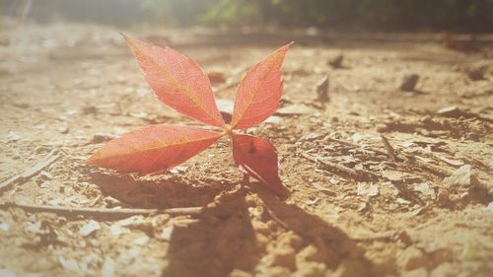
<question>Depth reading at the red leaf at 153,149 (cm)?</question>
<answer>20.4 centimetres</answer>
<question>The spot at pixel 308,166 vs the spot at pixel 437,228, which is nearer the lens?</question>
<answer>The spot at pixel 437,228</answer>
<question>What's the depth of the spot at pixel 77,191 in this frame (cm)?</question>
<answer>21.8 centimetres</answer>
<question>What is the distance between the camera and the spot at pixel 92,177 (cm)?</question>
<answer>22.6 centimetres</answer>
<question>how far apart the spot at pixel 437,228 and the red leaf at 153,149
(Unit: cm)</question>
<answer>10.5 centimetres</answer>
